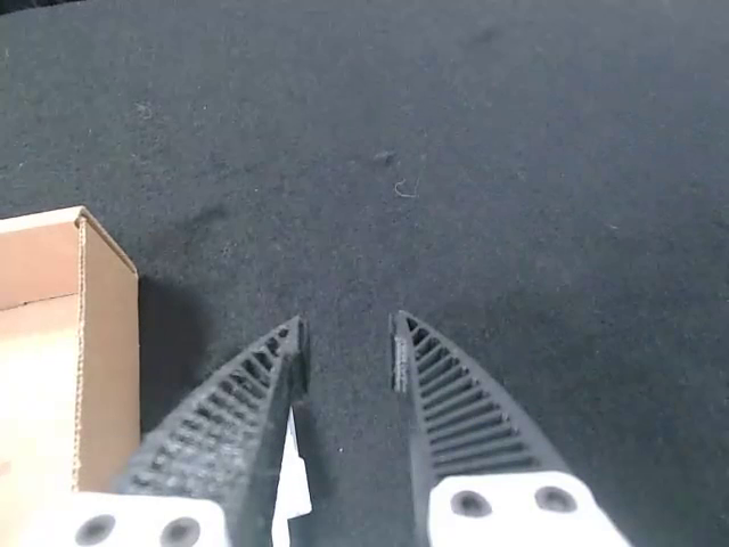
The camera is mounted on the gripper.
far object the spot at (256, 132) vs the spot at (574, 499)	spot at (256, 132)
distance camera to the spot at (625, 408) (cm)	19.0
camera range to the spot at (615, 269) (cm)	21.8
